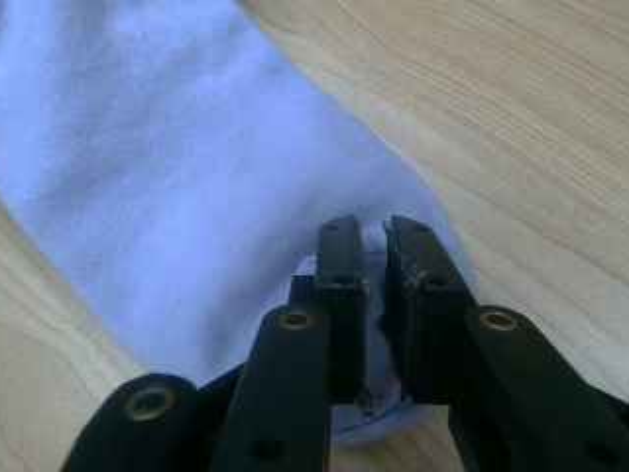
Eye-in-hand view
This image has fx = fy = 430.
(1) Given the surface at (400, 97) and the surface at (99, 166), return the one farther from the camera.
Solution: the surface at (400, 97)
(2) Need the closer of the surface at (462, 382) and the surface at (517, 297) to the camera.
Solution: the surface at (462, 382)
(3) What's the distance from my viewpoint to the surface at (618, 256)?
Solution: around 4.4 inches
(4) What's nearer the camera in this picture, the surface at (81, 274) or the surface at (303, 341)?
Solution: the surface at (303, 341)
